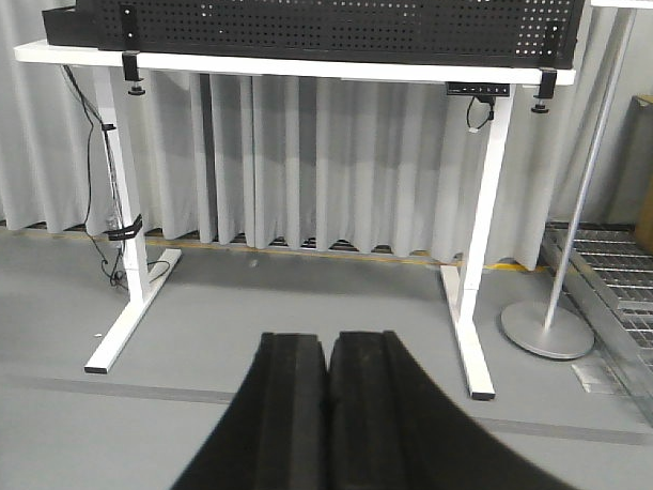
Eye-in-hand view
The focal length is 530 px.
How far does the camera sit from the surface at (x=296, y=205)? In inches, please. 79.3 in
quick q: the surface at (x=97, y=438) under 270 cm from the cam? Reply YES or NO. YES
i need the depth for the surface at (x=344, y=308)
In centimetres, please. 179.0 cm
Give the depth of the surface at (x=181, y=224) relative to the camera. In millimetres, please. 2136 mm
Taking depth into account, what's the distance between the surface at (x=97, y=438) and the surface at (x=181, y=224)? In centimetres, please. 101.5 cm
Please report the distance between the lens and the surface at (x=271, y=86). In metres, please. 1.816 m
